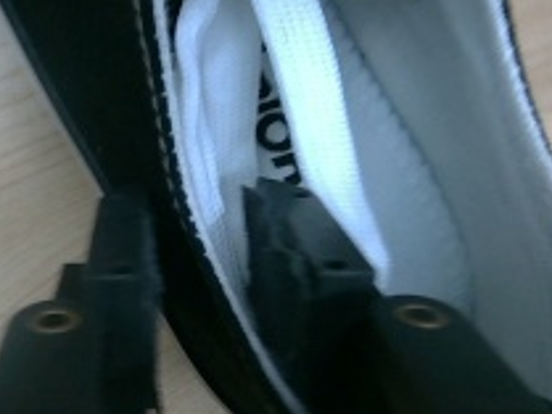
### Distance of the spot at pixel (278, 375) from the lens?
From where the picture was taken, the spot at pixel (278, 375) is about 9.2 cm away.

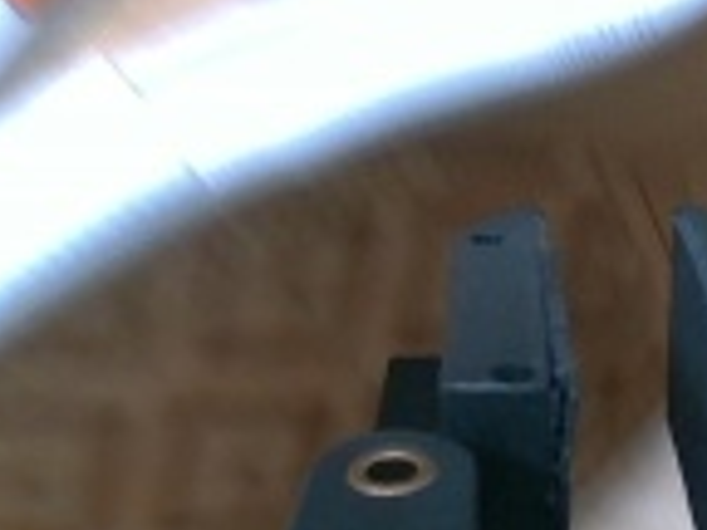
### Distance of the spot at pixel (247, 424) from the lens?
From where the picture was taken, the spot at pixel (247, 424) is about 12.5 cm away.

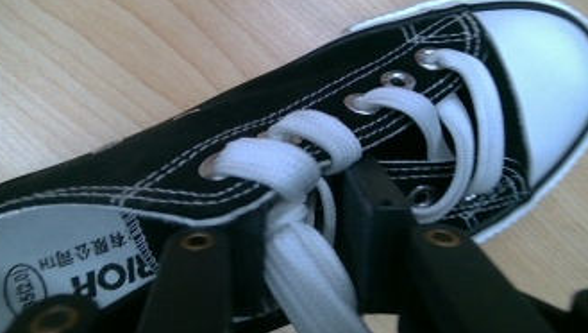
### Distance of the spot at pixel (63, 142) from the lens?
From where the picture was taken, the spot at pixel (63, 142) is about 14.6 cm away.

